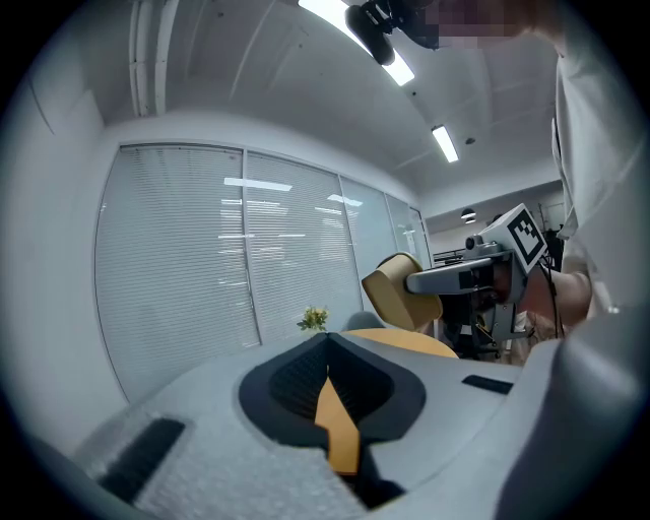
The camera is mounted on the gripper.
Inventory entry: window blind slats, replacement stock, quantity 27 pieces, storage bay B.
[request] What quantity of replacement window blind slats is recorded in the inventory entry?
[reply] The recorded quantity is 27 pieces.
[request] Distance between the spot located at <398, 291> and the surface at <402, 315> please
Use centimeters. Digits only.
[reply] 3.7
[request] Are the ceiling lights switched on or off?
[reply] The ceiling lights are switched on.
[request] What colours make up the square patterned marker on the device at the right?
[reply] Black and white
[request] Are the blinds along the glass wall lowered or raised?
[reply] The blinds are lowered.
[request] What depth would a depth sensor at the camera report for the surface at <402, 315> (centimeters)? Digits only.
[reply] 18.5
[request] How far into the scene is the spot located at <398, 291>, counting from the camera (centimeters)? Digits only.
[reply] 17.6
